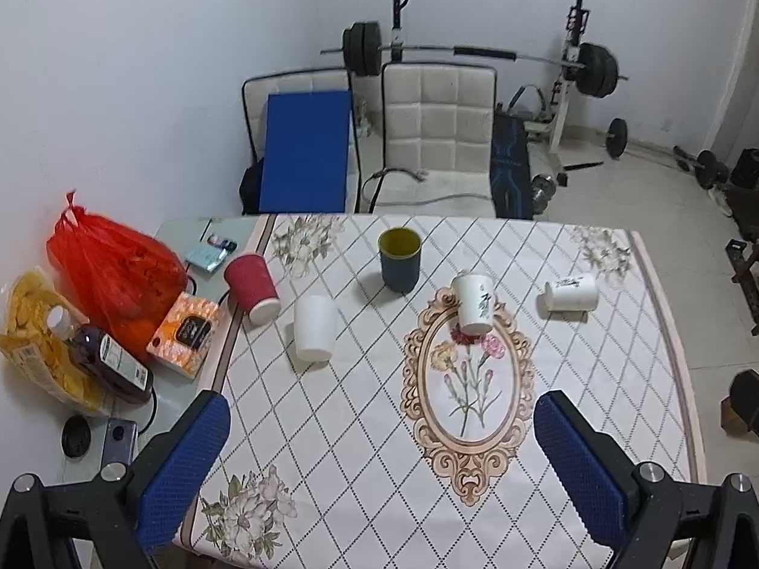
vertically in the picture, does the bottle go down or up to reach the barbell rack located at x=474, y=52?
up
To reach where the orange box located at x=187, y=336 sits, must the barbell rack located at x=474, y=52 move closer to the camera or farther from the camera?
closer
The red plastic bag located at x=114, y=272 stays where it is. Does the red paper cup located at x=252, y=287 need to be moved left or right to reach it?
left
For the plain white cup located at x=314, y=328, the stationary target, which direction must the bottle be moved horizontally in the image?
right
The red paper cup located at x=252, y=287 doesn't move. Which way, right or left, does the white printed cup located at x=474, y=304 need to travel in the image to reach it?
left
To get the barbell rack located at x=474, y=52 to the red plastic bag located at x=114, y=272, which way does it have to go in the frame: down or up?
down
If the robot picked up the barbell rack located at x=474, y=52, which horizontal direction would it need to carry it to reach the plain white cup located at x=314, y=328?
left
